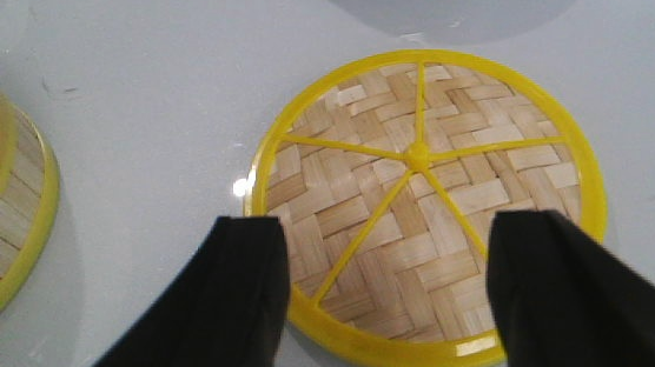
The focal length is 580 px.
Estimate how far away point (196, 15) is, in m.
0.492
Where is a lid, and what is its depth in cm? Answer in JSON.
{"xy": [423, 207], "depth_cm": 33.9}
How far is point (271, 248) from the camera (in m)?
0.094
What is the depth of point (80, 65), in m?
0.467
